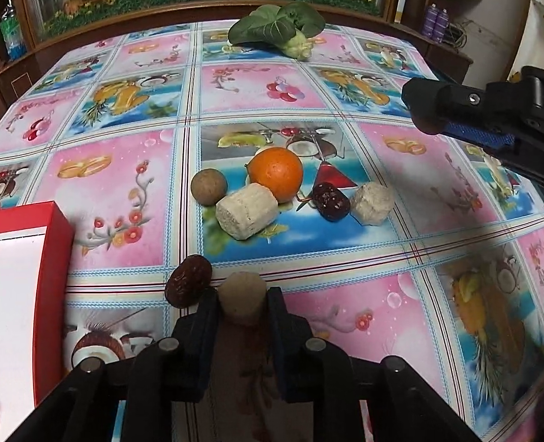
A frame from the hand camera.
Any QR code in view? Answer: nope
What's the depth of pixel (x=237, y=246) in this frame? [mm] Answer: 147 mm
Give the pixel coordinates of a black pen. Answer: I can't answer that: there isn't a black pen in the photo.
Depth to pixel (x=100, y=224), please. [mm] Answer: 144 mm
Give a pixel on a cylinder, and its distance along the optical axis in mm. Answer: (x=246, y=211), 134 mm
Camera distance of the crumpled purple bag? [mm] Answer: I can't find the crumpled purple bag in this picture.
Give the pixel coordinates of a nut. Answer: (x=209, y=187)
